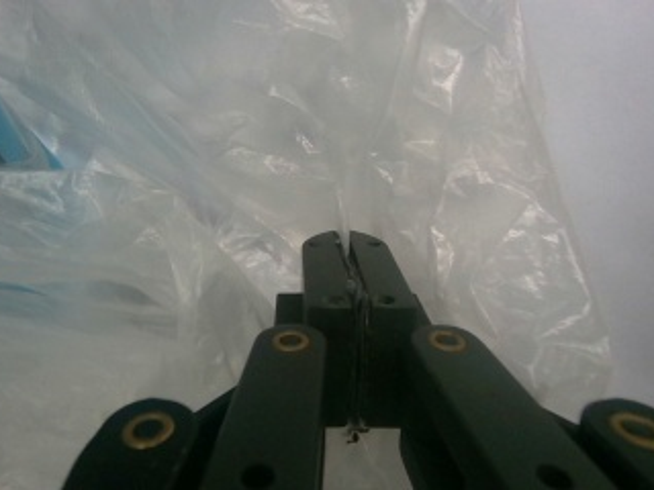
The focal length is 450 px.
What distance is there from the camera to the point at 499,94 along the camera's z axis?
136 mm

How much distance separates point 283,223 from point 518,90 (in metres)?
0.081

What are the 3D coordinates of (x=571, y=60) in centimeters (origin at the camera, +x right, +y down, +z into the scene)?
(8.1, -6.1, 15.0)

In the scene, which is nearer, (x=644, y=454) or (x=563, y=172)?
(x=644, y=454)

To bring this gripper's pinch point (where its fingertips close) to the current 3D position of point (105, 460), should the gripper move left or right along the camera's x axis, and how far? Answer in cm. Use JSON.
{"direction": "left", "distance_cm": 2.8}

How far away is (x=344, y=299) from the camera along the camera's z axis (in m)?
0.081

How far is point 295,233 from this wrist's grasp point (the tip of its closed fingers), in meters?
0.017

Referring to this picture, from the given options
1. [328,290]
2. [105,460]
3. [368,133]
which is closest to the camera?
[105,460]

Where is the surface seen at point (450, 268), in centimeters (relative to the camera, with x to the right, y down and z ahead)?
(2.8, 0.5, 10.1)

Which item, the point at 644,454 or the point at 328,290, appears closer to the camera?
the point at 644,454

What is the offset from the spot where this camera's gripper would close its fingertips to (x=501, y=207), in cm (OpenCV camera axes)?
(3.8, -1.5, -0.6)

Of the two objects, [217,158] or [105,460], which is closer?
[105,460]

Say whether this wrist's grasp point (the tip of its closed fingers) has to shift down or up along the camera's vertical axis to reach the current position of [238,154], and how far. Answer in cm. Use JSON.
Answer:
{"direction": "up", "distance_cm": 3.4}

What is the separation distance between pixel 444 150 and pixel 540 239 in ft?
0.128

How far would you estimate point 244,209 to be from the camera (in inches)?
4.99

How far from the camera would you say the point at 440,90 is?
141 mm

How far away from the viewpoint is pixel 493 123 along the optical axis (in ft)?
0.421

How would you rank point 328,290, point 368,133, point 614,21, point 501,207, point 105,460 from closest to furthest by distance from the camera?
point 105,460
point 328,290
point 501,207
point 368,133
point 614,21

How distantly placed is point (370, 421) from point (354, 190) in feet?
0.208

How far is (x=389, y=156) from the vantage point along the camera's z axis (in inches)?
5.00

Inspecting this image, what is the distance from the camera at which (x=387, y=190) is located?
0.120 m

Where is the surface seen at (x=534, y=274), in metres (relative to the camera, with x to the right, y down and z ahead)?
(0.044, 0.006, 0.096)

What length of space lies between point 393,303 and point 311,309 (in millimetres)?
15

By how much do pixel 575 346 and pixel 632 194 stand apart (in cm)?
6.0

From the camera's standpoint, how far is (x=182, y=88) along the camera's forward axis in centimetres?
15.0

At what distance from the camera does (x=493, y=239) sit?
0.102 meters

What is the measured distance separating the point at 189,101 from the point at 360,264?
0.094m
